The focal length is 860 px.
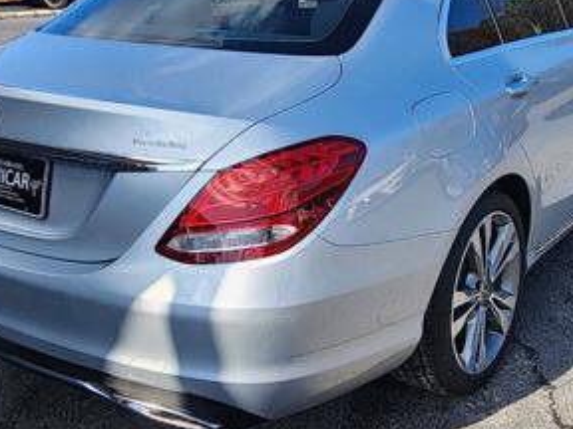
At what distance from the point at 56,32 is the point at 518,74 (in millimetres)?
1603

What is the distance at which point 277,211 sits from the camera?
2058 mm

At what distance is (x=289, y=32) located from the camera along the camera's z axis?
2.64 metres

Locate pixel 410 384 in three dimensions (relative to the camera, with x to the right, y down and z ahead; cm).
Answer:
(39, 54, 272)

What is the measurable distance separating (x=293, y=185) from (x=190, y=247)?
29 cm

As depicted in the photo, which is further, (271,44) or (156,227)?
(271,44)

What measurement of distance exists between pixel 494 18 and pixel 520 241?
0.81m

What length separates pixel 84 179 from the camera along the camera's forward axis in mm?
2225

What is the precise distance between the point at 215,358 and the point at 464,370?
988 mm

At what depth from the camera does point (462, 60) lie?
2.72 m

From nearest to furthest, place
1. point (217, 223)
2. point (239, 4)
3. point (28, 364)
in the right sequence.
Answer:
point (217, 223) → point (28, 364) → point (239, 4)

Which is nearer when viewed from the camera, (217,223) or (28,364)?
(217,223)

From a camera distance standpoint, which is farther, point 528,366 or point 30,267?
point 528,366

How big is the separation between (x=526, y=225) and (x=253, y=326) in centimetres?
141

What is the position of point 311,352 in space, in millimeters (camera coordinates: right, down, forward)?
(64, 345, 2169)

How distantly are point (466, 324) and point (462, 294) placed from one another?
131 mm

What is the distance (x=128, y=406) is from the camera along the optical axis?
2265 mm

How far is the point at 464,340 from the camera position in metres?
2.79

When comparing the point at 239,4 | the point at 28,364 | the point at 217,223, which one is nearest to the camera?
the point at 217,223

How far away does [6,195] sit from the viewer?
2.40 metres

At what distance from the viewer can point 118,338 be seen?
221cm

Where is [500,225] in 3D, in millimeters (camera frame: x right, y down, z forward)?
(720, 37, 2857)

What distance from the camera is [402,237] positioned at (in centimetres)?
229
